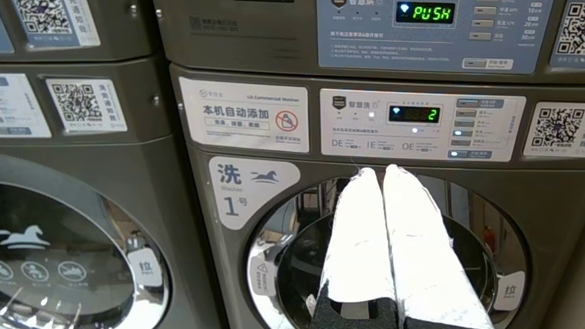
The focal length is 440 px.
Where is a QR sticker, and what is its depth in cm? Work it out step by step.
Location: (85, 96)
Opposite edges: (56, 106), (119, 104)
Size in the image = √((119 - 56)² + (106 - 104)²) = 63 px
Physical size ≈ 9.6 cm
Distance = focal length · physical size / size in the image = 440 · 9.6 / 63 = 67.0 cm
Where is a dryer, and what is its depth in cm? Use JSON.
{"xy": [64, 288], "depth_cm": 92.6}
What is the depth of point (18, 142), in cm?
69.8
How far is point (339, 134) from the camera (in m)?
0.641
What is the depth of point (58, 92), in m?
0.651
